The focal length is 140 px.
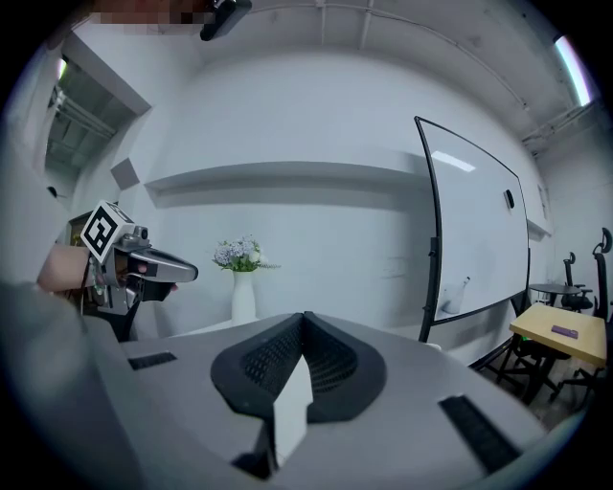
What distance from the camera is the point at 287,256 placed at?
739 millimetres

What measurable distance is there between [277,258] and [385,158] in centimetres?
74.4

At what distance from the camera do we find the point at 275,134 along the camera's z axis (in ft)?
2.003

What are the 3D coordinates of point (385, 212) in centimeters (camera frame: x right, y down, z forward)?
(42.6, -16.7, 73.5)

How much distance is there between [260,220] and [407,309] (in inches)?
38.62

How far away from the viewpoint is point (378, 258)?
28.67 inches

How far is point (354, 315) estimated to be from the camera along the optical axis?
0.721 m

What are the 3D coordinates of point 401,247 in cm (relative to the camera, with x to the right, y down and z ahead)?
(52.0, 2.4, 72.4)

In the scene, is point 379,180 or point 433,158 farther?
point 379,180

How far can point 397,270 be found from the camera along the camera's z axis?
0.721 m

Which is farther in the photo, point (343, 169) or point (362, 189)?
point (362, 189)

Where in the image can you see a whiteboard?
[474,230]

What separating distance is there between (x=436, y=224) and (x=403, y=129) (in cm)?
61.3

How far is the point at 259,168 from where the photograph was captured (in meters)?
0.656

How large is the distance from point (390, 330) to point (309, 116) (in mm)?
1278

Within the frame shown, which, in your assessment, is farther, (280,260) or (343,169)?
(280,260)

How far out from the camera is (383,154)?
0.597 meters

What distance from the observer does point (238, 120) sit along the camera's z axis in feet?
2.044
